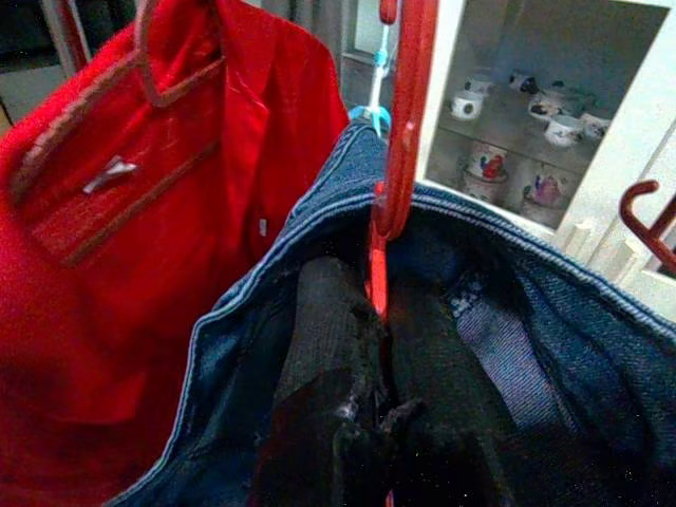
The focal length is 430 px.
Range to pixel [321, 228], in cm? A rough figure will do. approx. 9 centimeters
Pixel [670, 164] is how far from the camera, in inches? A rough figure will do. approx. 20 inches
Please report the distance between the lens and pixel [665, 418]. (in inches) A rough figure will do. approx. 3 inches
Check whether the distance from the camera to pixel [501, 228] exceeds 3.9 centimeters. yes
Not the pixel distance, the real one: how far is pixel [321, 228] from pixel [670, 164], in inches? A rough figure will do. approx. 24 inches
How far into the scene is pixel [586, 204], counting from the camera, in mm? approx. 603 millimeters
